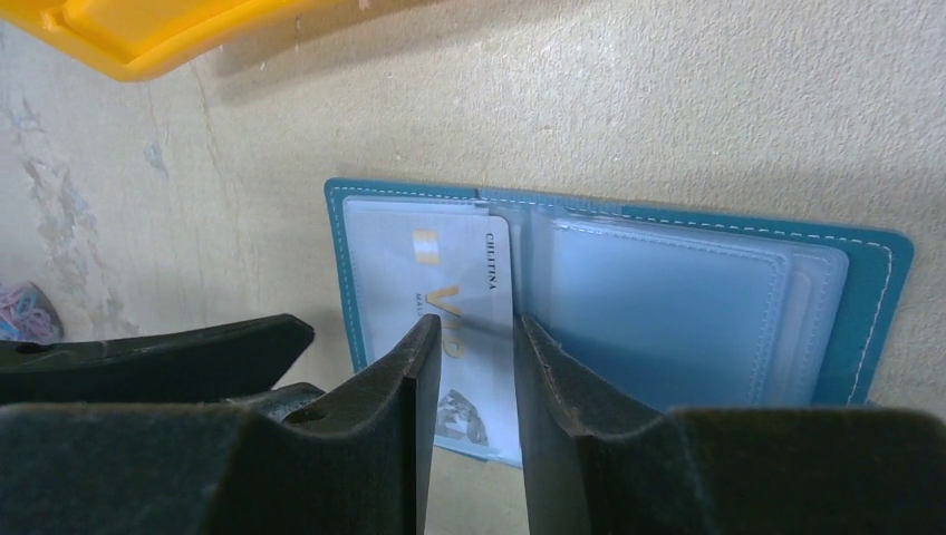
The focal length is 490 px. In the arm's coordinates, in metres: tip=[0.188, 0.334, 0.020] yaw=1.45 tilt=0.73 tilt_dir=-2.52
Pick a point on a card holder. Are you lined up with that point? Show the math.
Card holder: at (721, 309)
Where the gripper would land, going straight down: (484, 319)
Error right in the picture ≈ 0.065 m
Error up in the picture ≈ 0.019 m
Picture right, in the arm's axes = (cos(yaw), sin(yaw)) = (cos(1.45), sin(1.45)) = (0.121, 0.993)
Picture up, in the arm's axes = (-sin(yaw), cos(yaw)) = (-0.993, 0.121)
Move = error right × picture right + error up × picture up = 0.065 × (0.121, 0.993) + 0.019 × (-0.993, 0.121) = (-0.011, 0.067) m
Target = tip + move = (0.188, 0.334) + (-0.011, 0.067) = (0.177, 0.401) m
Length of the move = √((-0.011)² + 0.067²) = 0.068 m
Lined up (within 0.02 m)? 0.068 ≥ 0.02, so no
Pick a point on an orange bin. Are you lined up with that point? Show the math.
Orange bin: at (133, 38)
Where the gripper would land, going straight down: (484, 319)
Error right in the picture ≈ -0.102 m
Error up in the picture ≈ 0.082 m
Picture right, in the arm's axes = (cos(yaw), sin(yaw)) = (cos(1.45), sin(1.45)) = (0.121, 0.993)
Picture up, in the arm's axes = (-sin(yaw), cos(yaw)) = (-0.993, 0.121)
Move = error right × picture right + error up × picture up = -0.102 × (0.121, 0.993) + 0.082 × (-0.993, 0.121) = (-0.094, -0.091) m
Target = tip + move = (0.188, 0.334) + (-0.094, -0.091) = (0.094, 0.243) m
Length of the move = √((-0.094)² + (-0.091)²) = 0.131 m
Lined up (within 0.02 m)? 0.131 ≥ 0.02, so no
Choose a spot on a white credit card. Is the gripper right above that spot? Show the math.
White credit card: at (432, 268)
Where the gripper would land, going straight down: (484, 319)
Error right in the picture ≈ -0.019 m
Error up in the picture ≈ 0.014 m
Picture right, in the arm's axes = (cos(yaw), sin(yaw)) = (cos(1.45), sin(1.45)) = (0.121, 0.993)
Picture up, in the arm's axes = (-sin(yaw), cos(yaw)) = (-0.993, 0.121)
Move = error right × picture right + error up × picture up = -0.019 × (0.121, 0.993) + 0.014 × (-0.993, 0.121) = (-0.016, -0.017) m
Target = tip + move = (0.188, 0.334) + (-0.016, -0.017) = (0.172, 0.317) m
Length of the move = √((-0.016)² + (-0.017)²) = 0.023 m
Lined up (within 0.02 m)? 0.023 ≥ 0.02, so no
